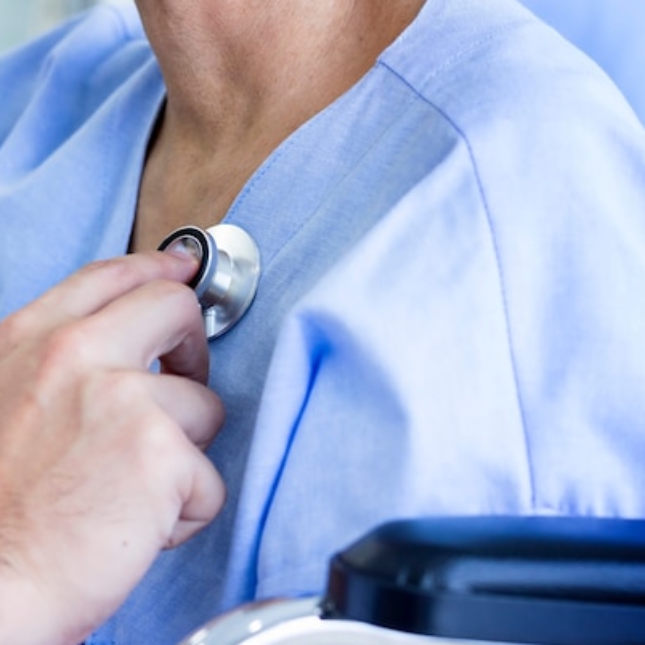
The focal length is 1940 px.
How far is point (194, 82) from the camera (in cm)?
89.3
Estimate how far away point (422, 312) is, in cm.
69.6
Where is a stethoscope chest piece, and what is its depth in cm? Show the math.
Location: (220, 271)
Edge pixels: (209, 228), (233, 324)
Span in the image = sqrt((233 - 209)**2 + (324 - 228)**2) = 99 px
True span ~ 4.0 cm
Distance = focal length * true span / span in the image = 1940 * 4.0 / 99 = 78.4 cm
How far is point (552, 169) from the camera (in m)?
0.709
